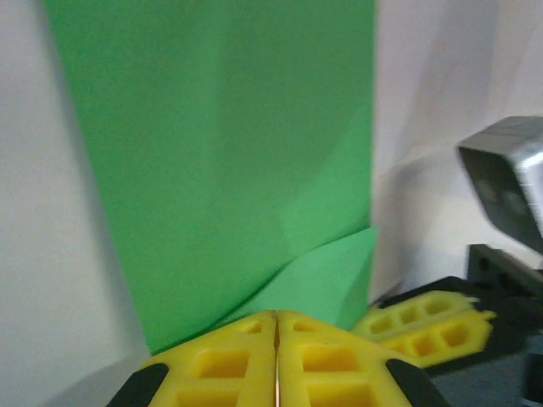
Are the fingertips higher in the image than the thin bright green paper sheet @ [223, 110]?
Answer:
No.
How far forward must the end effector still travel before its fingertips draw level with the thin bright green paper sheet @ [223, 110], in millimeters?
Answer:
Around 19 mm forward.
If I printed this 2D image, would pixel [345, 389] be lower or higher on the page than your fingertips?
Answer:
In the 2D image, pixel [345, 389] appears lower than the fingertips.
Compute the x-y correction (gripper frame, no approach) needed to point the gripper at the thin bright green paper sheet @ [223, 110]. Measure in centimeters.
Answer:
The in-plane displacement from the gripper axis to the thin bright green paper sheet @ [223, 110] amounts to 1.4 cm to the left and 5.6 cm up.
